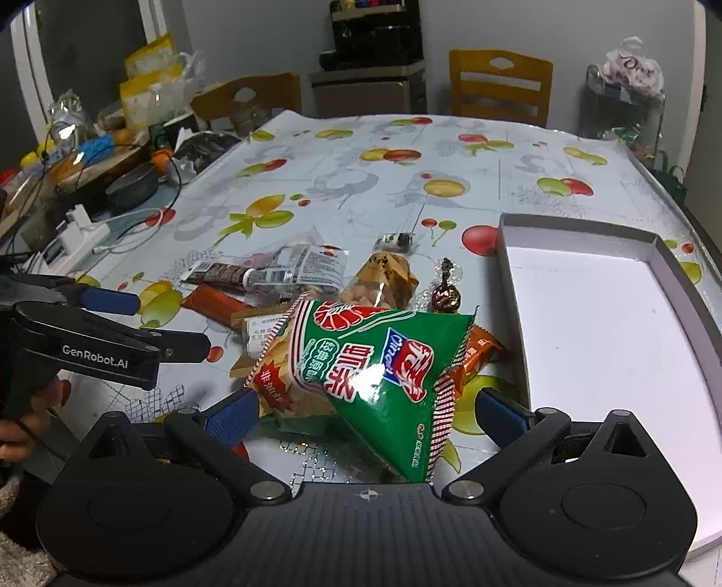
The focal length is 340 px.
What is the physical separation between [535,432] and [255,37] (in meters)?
1.748

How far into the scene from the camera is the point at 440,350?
176 mm

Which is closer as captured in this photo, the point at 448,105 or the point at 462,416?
the point at 462,416

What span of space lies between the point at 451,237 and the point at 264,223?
230 mm

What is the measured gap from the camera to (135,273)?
37.3 centimetres

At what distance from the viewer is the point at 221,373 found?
0.247 meters

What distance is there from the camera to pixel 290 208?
0.421 meters

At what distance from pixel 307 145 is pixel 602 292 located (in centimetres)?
57.0

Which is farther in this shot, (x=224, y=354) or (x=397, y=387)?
(x=224, y=354)

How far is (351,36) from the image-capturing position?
1.110 meters

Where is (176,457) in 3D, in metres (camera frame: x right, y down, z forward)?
(-0.053, 0.041, 0.076)

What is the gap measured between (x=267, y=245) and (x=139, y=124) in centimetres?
77.6

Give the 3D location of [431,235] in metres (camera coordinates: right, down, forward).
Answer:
(0.065, -0.078, 0.341)

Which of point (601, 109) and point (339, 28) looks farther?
point (339, 28)

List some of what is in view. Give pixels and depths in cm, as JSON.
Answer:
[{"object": "grey box", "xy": [587, 316], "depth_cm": 23.8}, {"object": "green shrimp-chip bag", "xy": [384, 375], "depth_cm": 15.9}]

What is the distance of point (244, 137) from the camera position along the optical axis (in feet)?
2.168

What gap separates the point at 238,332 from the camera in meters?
0.277

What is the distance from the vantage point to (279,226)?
39.1 centimetres
